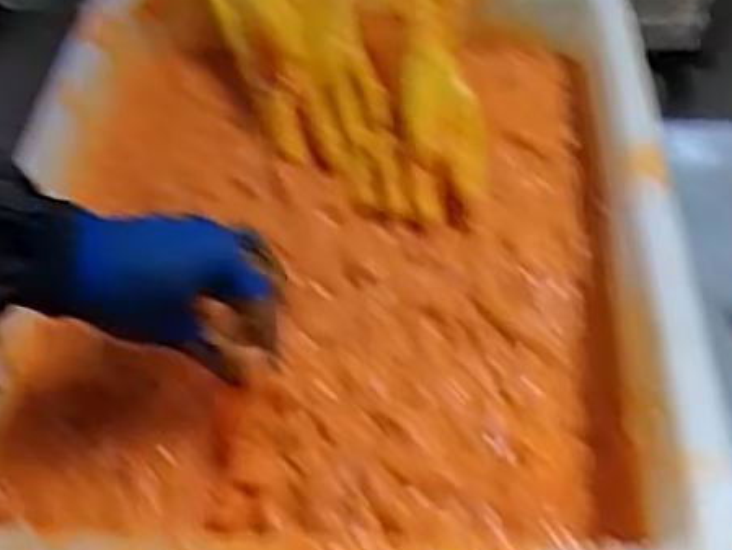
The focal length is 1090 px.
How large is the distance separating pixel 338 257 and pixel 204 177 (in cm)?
12.6

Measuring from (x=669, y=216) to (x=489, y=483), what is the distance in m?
0.42

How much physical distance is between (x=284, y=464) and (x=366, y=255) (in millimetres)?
158

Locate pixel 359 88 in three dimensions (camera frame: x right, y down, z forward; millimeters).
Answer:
(-5, -138, 808)

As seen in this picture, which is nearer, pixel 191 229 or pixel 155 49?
pixel 191 229

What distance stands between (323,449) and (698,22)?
188.0 centimetres

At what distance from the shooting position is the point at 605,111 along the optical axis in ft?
2.58

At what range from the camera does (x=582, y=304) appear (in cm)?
70.0

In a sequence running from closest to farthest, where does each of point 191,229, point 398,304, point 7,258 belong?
point 7,258 → point 191,229 → point 398,304

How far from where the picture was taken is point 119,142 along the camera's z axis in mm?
763

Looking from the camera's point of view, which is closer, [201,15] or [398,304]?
[398,304]

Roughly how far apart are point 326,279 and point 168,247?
158 mm

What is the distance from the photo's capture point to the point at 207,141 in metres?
0.79

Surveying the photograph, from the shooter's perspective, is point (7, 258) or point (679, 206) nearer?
point (7, 258)

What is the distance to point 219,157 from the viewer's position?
0.78m

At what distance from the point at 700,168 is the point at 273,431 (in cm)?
53.8

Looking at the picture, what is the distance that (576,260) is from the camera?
715 mm

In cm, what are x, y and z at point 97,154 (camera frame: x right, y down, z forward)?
(-18.8, -8.4, 75.2)

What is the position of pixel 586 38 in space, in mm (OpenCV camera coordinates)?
(175, -189, 881)

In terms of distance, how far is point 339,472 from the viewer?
0.59m

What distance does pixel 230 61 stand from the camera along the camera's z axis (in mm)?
871

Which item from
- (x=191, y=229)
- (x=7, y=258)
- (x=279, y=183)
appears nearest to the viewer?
(x=7, y=258)

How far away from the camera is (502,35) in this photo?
867mm
